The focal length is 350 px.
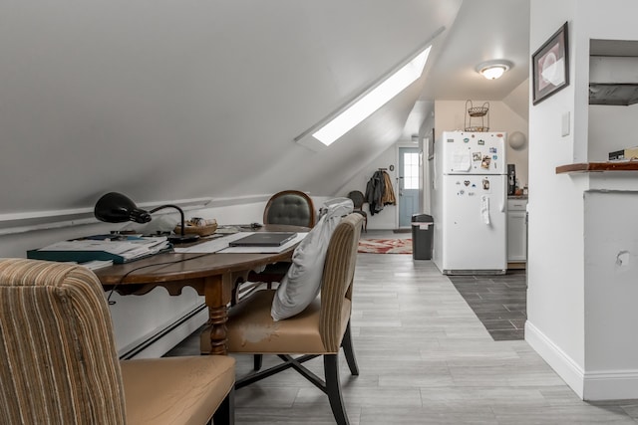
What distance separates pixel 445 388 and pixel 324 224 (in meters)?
1.07

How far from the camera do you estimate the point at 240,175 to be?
2.67m

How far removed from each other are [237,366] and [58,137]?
142 centimetres

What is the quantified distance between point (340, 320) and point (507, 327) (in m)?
1.67

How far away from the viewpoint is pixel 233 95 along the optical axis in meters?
1.64

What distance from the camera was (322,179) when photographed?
543cm

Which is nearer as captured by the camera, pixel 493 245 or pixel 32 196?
pixel 32 196

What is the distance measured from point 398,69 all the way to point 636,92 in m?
1.57

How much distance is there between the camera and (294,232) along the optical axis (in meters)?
1.90

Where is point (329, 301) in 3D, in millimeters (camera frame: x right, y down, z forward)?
(37, 311, 1238)

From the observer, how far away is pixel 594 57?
72.4 inches

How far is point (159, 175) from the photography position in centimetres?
177

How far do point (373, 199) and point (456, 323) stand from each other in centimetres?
578

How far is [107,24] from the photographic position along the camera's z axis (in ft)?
2.91

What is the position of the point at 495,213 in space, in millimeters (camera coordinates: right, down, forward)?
(1942, 11, 3877)

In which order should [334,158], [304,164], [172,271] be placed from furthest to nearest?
1. [334,158]
2. [304,164]
3. [172,271]

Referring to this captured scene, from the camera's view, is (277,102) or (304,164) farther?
(304,164)

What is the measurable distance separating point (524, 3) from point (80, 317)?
9.65ft

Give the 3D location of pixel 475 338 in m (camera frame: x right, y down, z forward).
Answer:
(0.98, 0.80, 2.22)

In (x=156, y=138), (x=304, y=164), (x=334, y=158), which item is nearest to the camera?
(x=156, y=138)

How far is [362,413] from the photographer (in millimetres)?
1507

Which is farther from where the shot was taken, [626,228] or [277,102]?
[277,102]

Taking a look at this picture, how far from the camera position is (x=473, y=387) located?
1686 millimetres
